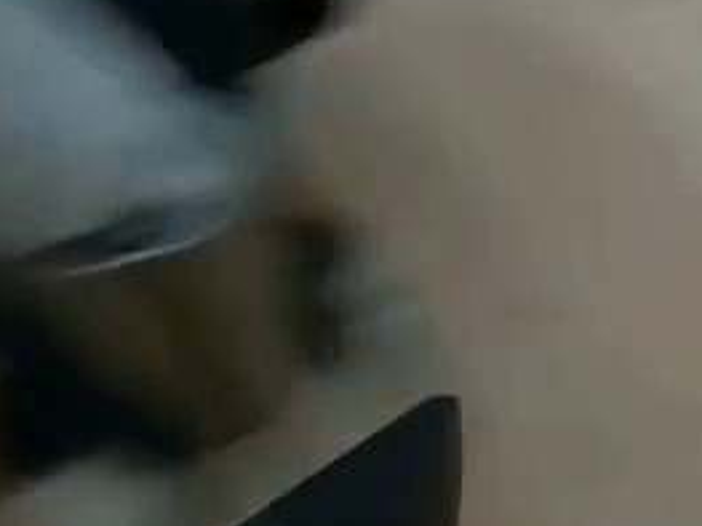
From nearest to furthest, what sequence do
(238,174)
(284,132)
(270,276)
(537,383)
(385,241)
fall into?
(238,174)
(270,276)
(537,383)
(385,241)
(284,132)

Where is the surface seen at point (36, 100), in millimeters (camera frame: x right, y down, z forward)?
(-36, -19, 114)

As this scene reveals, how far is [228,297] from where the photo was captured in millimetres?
164

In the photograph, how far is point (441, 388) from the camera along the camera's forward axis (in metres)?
0.208

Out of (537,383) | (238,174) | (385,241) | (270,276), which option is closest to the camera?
(238,174)

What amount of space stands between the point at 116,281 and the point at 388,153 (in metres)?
0.126

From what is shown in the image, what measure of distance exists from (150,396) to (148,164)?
0.060 metres

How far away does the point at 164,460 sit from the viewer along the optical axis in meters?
0.200

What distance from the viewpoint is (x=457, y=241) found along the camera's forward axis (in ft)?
0.776

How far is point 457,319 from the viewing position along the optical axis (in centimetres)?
22.0

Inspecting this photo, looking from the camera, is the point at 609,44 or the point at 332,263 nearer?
the point at 332,263

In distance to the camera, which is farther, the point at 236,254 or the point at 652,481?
the point at 652,481

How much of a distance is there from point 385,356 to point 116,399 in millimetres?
63

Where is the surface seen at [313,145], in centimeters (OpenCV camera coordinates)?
(-1.0, -3.4, 26.5)

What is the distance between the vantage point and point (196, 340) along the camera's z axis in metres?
0.167

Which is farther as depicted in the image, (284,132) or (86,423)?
(284,132)

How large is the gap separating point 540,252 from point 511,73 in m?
0.075

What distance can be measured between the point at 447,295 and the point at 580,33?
0.390 ft

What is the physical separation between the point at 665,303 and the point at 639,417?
0.035 meters

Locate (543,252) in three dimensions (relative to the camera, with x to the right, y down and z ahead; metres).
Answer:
(0.052, -0.003, 0.231)

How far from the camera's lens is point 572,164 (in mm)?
250

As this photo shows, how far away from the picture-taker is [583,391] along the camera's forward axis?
20.3 cm

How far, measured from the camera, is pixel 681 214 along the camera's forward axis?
0.764 feet
